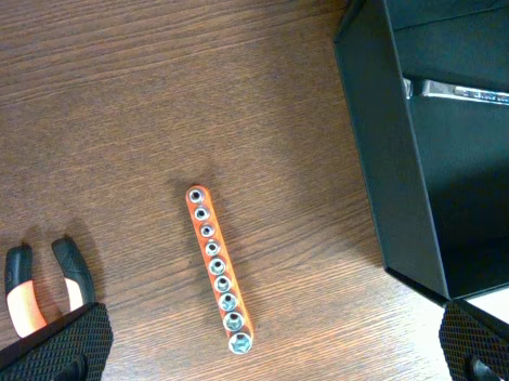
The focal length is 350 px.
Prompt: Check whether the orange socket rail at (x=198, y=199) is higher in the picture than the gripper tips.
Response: Yes

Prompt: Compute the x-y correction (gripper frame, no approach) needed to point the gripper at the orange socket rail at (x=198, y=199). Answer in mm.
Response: 54mm left and 37mm down

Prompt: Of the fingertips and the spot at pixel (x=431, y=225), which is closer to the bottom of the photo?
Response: The fingertips

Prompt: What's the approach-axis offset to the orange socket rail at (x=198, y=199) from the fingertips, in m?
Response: Roughly 0.145m

